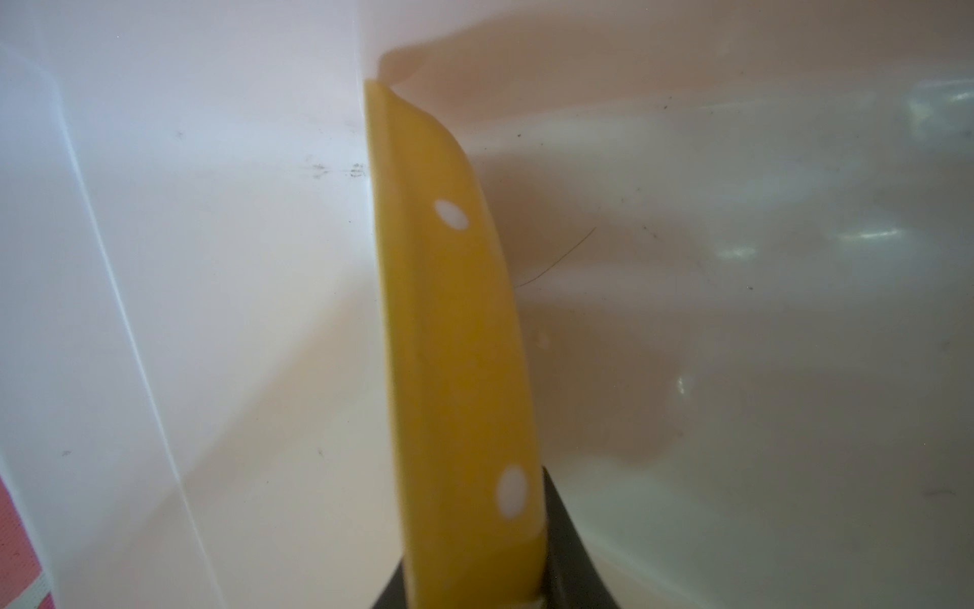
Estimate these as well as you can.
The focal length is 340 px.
Operator: Find the left/right offset of the yellow scalloped plate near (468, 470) relative to the tips of the gripper. Report lengths in cm.
Robot: Best guess: 0.4 centimetres to the left.
